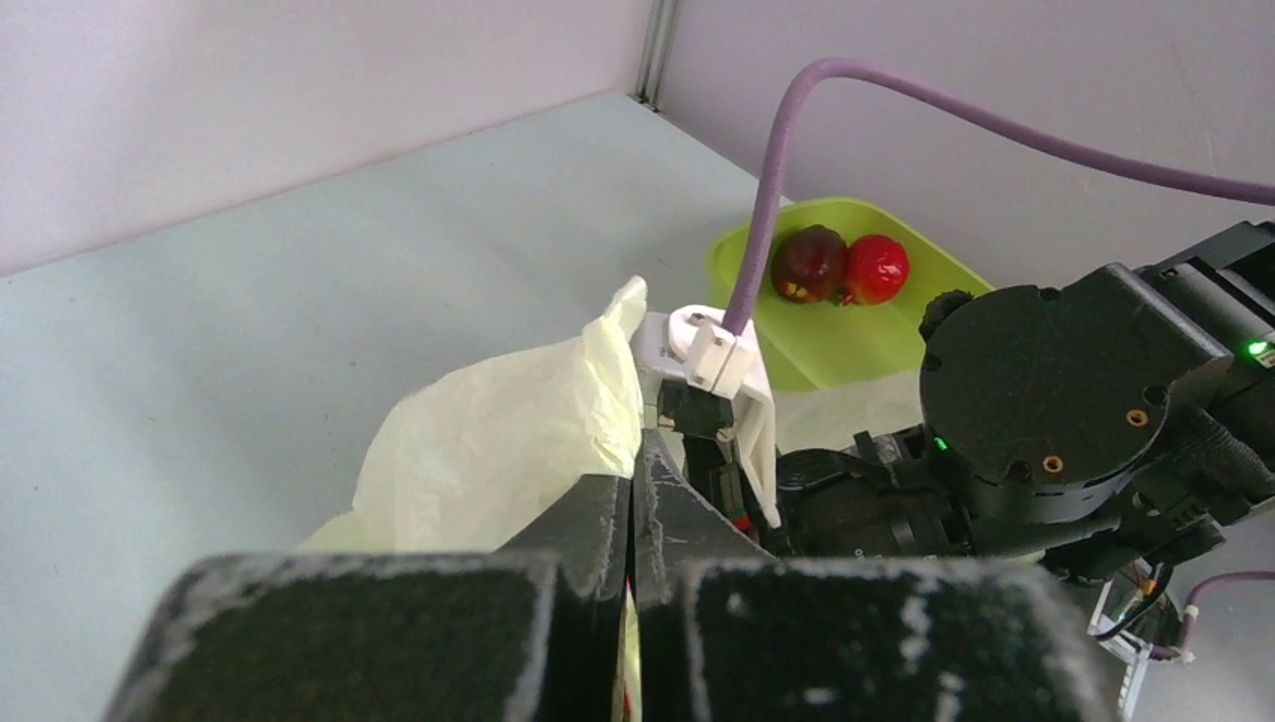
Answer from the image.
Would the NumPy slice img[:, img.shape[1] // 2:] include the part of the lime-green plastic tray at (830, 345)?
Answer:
yes
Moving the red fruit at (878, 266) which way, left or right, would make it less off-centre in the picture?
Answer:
left
